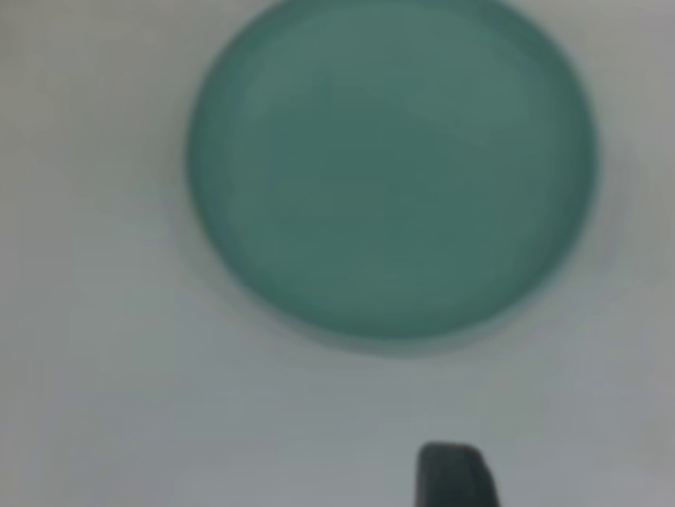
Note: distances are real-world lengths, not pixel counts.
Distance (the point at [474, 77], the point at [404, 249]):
10 cm.
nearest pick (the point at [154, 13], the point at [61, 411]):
The point at [61, 411].
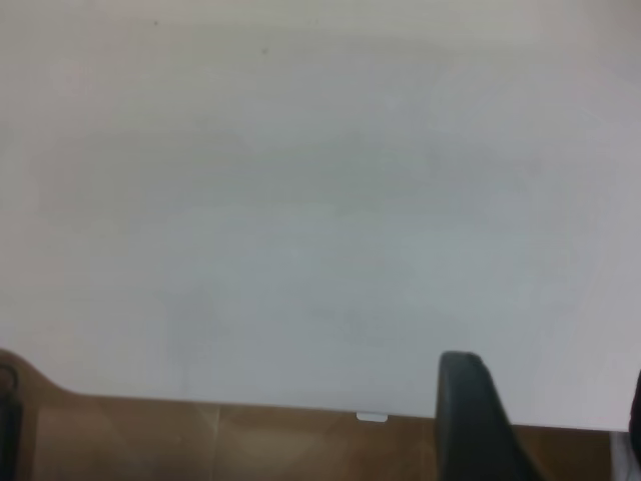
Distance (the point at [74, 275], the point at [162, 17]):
20 cm.
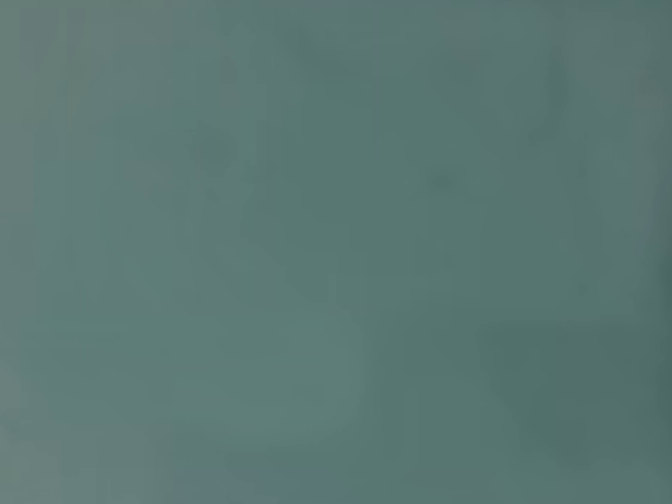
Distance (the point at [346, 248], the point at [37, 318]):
4 cm.
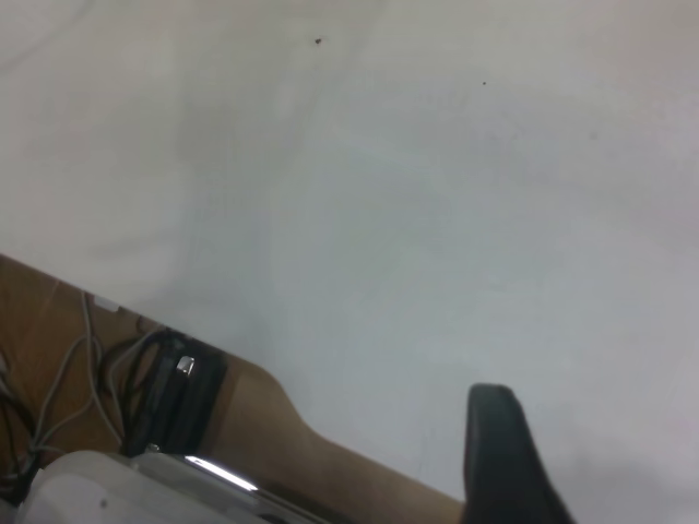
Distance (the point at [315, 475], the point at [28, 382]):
70 cm.
